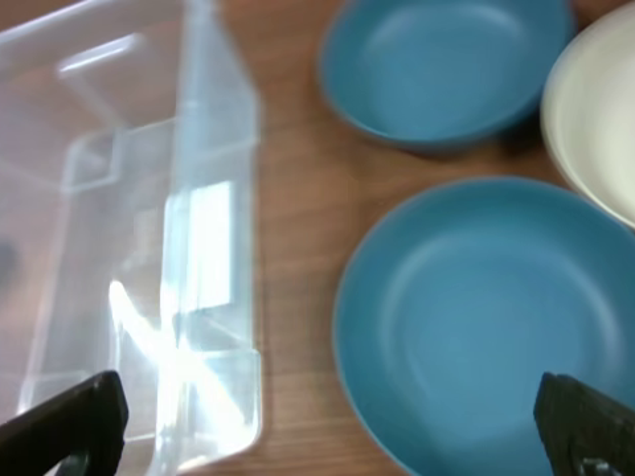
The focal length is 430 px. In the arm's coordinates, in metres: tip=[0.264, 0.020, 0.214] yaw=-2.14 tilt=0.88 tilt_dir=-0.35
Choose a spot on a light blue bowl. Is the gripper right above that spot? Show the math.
Light blue bowl: at (502, 286)
Going straight down, the gripper lands at: (426, 419)
Offset right in the image ≈ 0.062 m
Offset up in the image ≈ 0.091 m
Image right, in the arm's axes = (cos(yaw), sin(yaw)) = (cos(-2.14), sin(-2.14)) = (-0.539, -0.842)
Image up, in the arm's axes = (-sin(yaw), cos(yaw)) = (0.842, -0.539)
Move = offset right * image right + offset up * image up = 0.062 * (-0.539, -0.842) + 0.091 * (0.842, -0.539) = (0.043, -0.101) m
Target = tip + move = (0.264, 0.020) + (0.043, -0.101) = (0.307, -0.081) m
Length of the move = sqrt(0.043^2 + (-0.101)^2) = 0.110 m
Lined up (within 0.02 m)? 0.110 >= 0.02, so no
